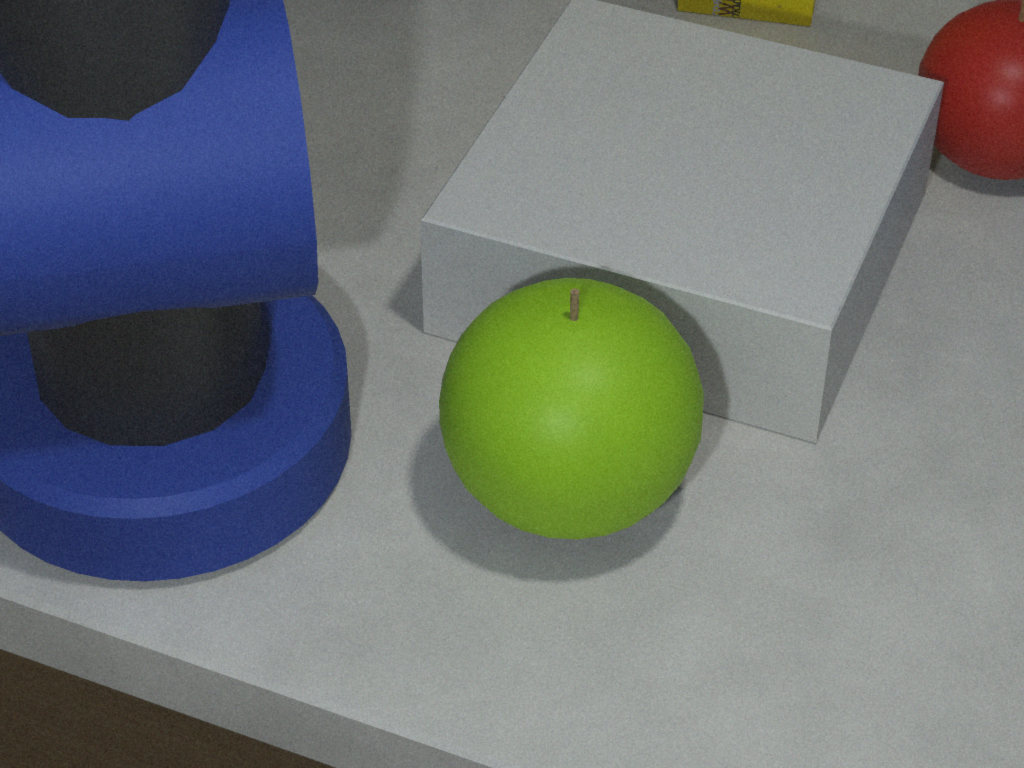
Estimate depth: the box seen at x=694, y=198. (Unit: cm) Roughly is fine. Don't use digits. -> Seventy-one centimetres
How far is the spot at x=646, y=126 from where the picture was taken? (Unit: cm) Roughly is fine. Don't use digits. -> Seventy-four centimetres
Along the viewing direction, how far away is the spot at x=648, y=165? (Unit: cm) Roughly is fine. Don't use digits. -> Seventy-three centimetres
